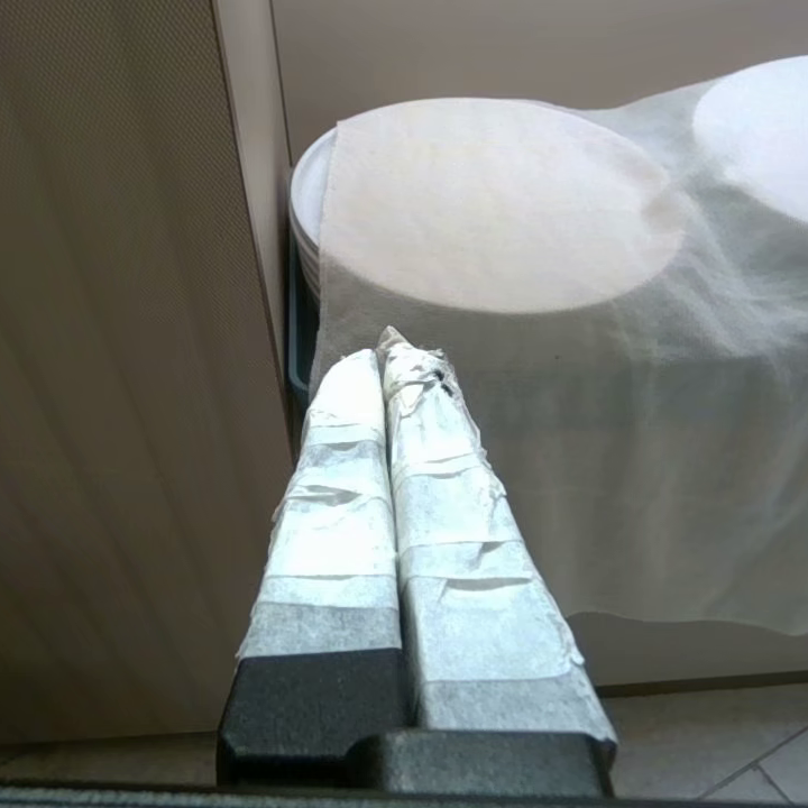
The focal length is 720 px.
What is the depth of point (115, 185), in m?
0.277
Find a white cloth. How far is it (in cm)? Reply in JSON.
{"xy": [755, 419], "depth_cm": 40.3}
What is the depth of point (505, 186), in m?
0.444
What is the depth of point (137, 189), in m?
0.279
